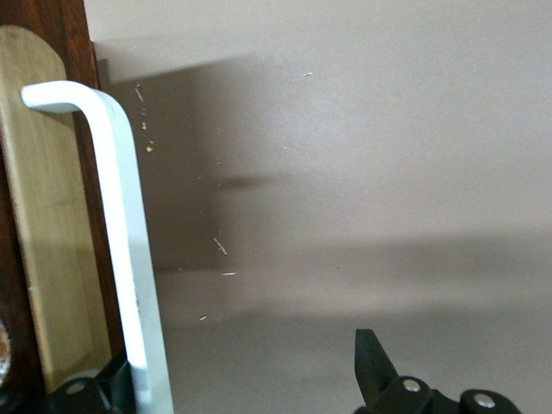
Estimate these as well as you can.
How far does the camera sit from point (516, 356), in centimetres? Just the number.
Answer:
23.8
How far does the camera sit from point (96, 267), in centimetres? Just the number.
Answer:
14.3
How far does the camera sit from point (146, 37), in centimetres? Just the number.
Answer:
26.7
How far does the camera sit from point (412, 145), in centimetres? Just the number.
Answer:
23.5
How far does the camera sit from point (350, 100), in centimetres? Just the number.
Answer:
24.0
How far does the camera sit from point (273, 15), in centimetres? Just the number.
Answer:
24.4
